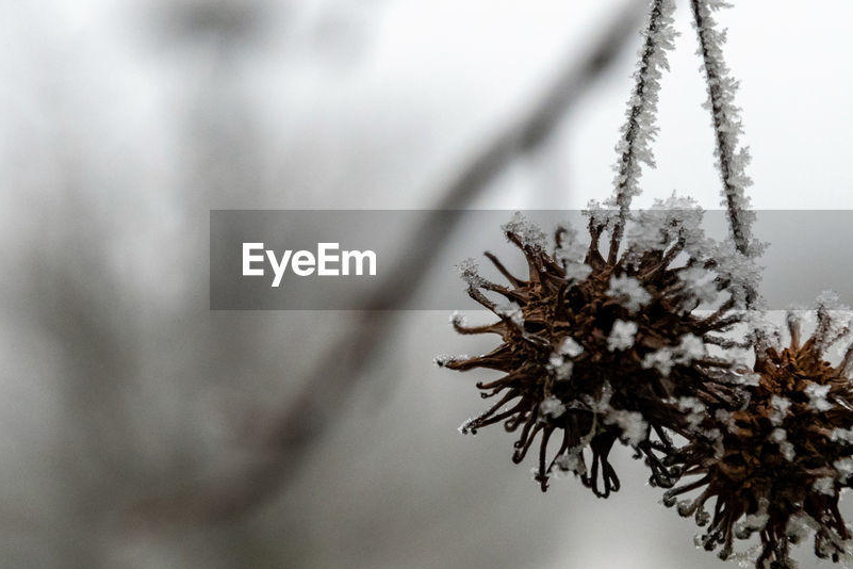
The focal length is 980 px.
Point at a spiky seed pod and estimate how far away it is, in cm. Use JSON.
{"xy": [603, 344], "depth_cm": 10.4}
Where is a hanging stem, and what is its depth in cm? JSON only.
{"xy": [648, 83], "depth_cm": 11.0}
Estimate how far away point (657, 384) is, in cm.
10.4
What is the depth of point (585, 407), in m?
0.107
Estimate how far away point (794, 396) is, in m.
0.106
